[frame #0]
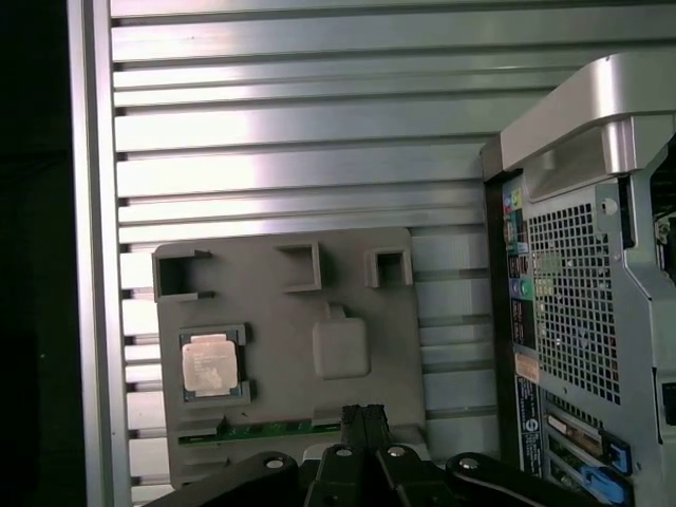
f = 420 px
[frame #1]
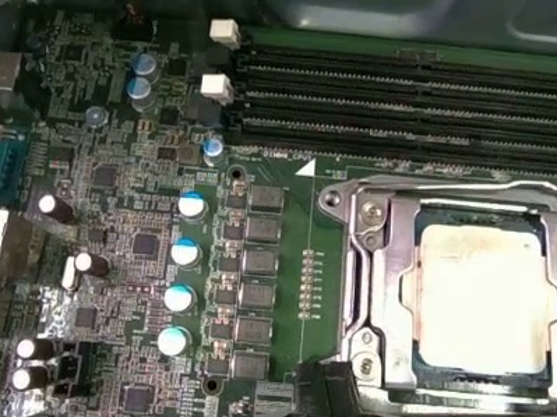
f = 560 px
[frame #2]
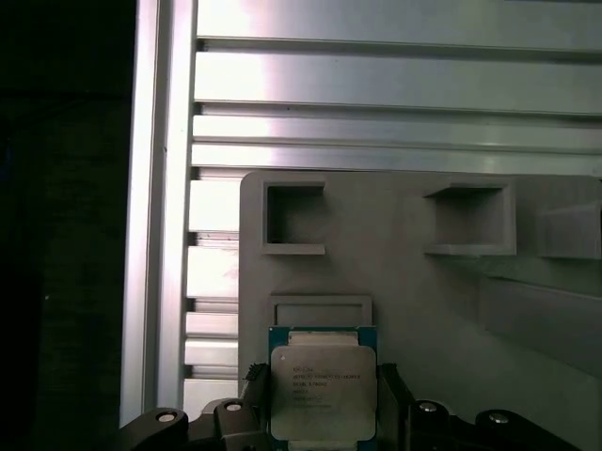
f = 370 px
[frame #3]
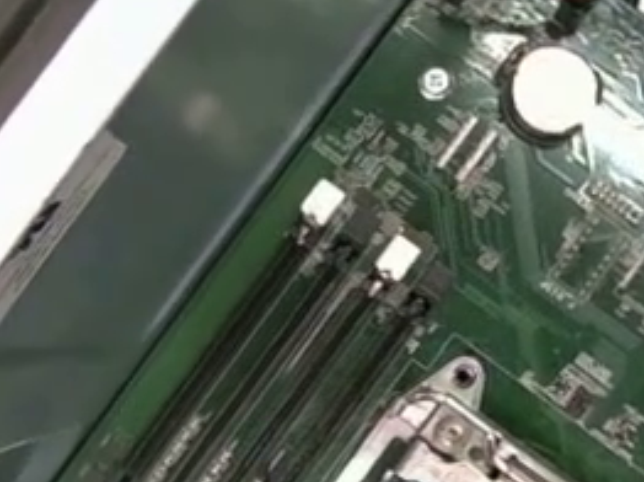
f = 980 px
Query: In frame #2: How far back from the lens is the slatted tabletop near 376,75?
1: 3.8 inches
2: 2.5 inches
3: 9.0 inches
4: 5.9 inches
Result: 3
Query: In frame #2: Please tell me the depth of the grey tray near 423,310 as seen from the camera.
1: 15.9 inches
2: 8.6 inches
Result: 2
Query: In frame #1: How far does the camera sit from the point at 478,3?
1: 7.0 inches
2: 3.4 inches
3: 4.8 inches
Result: 1
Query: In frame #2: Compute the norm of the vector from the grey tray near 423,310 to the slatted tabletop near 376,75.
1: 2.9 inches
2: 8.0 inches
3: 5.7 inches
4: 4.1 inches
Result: 3
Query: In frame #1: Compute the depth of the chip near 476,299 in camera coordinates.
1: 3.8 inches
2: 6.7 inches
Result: 2
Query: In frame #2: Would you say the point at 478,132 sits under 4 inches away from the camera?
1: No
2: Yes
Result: 1
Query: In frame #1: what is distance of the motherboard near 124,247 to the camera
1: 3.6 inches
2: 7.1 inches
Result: 2
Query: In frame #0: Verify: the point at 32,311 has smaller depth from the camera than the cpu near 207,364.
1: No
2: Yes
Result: 1
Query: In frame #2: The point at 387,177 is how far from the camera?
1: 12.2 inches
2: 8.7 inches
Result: 2
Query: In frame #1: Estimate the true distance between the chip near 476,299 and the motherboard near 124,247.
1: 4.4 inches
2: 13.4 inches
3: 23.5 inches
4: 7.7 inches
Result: 1
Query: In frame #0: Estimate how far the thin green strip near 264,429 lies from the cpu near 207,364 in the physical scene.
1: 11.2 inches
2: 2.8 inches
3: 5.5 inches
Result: 2
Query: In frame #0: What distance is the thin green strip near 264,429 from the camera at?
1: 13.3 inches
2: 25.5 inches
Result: 1
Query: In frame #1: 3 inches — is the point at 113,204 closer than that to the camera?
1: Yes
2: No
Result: 2
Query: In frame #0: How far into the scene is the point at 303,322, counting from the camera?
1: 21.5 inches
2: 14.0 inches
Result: 2
